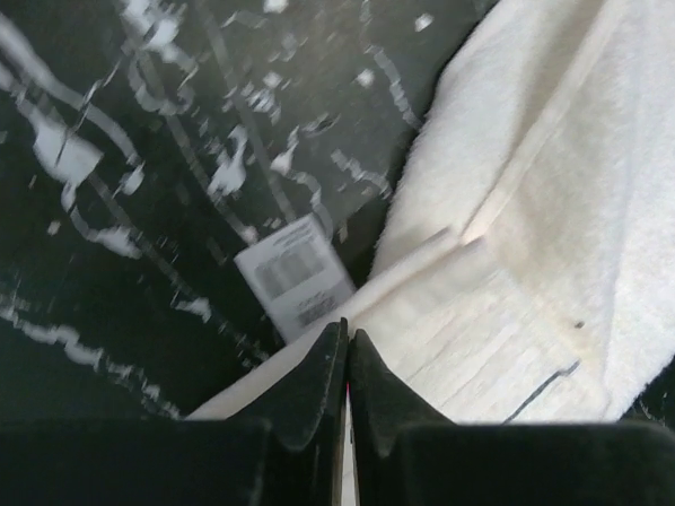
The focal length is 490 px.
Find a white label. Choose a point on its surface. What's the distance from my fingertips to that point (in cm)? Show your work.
Where the fingertips would meet: at (346, 337), depth ~ 14.9 cm
White label: at (290, 265), depth ~ 17.4 cm
Ahead = object depth - fingertip depth = 17.4 - 14.9 = 2.5 cm
Right of the fingertips ~ -2.0 cm
Down from the fingertips ~ -2.2 cm
Total distance = sqrt(ahead**2 + right**2 + down**2) = sqrt(2.5**2 + (-2.0)**2 + (-2.2)**2) = 3.9 cm
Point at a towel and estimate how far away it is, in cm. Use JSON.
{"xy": [627, 151], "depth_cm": 16.0}
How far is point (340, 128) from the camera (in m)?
0.165
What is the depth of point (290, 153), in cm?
16.4
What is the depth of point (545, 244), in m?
0.173
